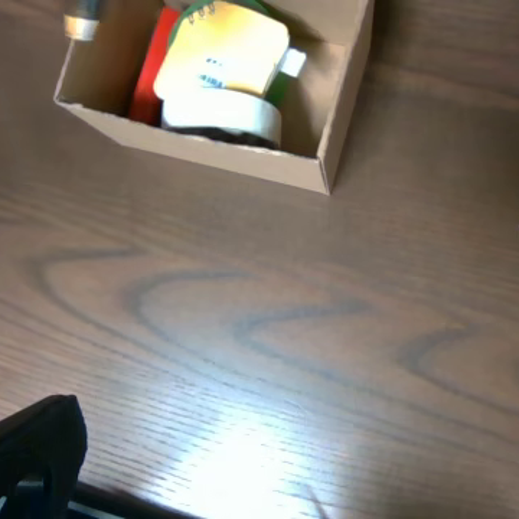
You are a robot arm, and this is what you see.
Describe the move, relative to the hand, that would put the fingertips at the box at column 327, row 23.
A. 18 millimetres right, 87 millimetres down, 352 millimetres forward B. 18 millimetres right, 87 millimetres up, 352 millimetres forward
B. 18 millimetres right, 87 millimetres up, 352 millimetres forward
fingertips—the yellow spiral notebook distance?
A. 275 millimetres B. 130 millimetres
A. 275 millimetres
